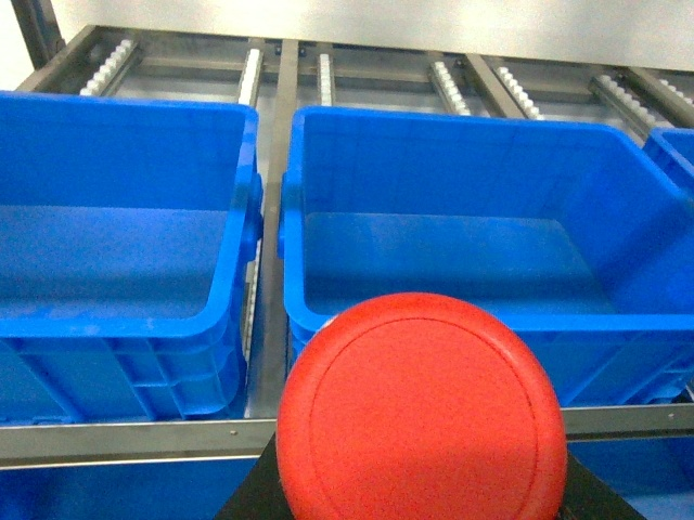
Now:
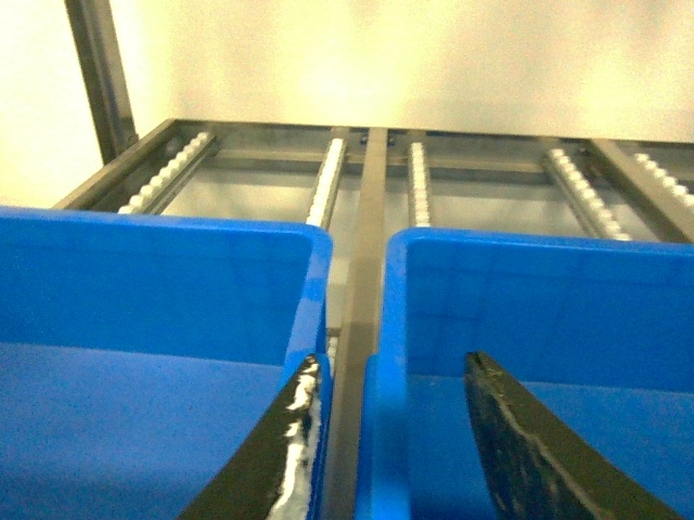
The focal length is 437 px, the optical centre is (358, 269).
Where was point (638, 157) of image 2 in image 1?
[500, 70]
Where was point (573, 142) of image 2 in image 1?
[452, 56]
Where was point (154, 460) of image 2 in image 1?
[149, 266]
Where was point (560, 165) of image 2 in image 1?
[439, 75]
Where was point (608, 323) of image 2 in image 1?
[432, 169]
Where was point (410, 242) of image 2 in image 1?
[307, 114]
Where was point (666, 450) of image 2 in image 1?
[467, 246]
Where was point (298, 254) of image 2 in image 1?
[236, 124]
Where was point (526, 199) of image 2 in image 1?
[415, 106]
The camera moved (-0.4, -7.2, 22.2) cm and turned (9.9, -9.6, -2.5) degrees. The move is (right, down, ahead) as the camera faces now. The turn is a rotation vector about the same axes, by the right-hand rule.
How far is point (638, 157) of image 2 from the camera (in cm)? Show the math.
Same point in image 1: (500, 70)
Lens distortion: small
Corrected for the turn = (500, 70) rotated by (-9.9, 9.6, 2.5) degrees = (582, 153)
Shift in x = 582 − 638 = -56 px
Pixels from centre = 582 − 358 = 224 px
Depth = (focal length × move right − pixels from centre × move ahead) ÷ shift = (437 × (-0.4) − 224 × 22.2) ÷ (-56) = (-174.8 − 4972.8) ÷ (-56) = -5147.6 ÷ (-56) = 91.9 cm
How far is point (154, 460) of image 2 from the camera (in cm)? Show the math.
Same point in image 1: (149, 266)
Lens distortion: small
Corrected for the turn = (149, 266) rotated by (-9.9, 9.6, 2.5) degrees = (230, 333)
Shift in y = 333 − 460 = -127 px
Pixels from centre = 333 − 269 = 64 px
Depth = (focal length × move down − pixels from centre × move ahead) ÷ shift = (437 × (-7.2) − 64 × 22.2) ÷ (-127) = (-3146.4 − 1420.8) ÷ (-127) = -4567.2 ÷ (-127) = 36.0 cm
